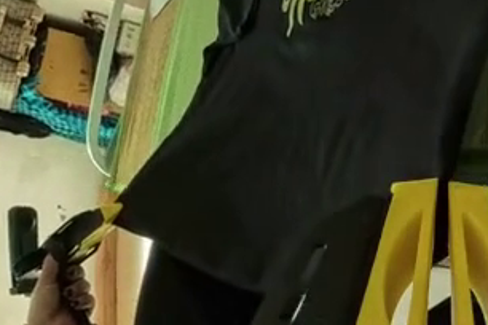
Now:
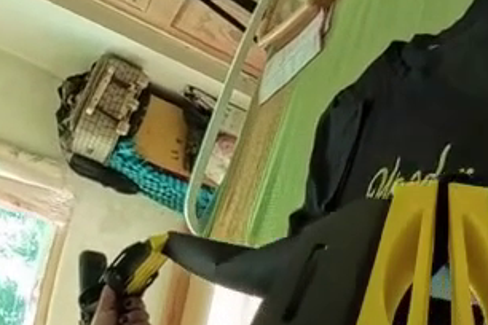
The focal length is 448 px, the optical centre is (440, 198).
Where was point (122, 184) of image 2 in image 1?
[32, 128]
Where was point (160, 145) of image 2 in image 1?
[64, 80]
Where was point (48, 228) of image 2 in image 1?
out of view
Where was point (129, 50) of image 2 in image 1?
out of view
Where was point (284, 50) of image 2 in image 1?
out of view
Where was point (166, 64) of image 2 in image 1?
out of view
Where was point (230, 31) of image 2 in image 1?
out of view
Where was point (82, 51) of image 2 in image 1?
out of view
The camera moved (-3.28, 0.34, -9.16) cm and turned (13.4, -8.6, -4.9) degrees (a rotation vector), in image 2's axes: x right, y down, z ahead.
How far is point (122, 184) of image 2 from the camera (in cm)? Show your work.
Same point in image 1: (32, 128)
Lens distortion: too large to triangulate
Depth by eye ≈ 301.4 cm
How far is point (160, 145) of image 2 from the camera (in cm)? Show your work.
Same point in image 1: (64, 80)
Lens distortion: too large to triangulate
Depth by eye ≈ 286.7 cm
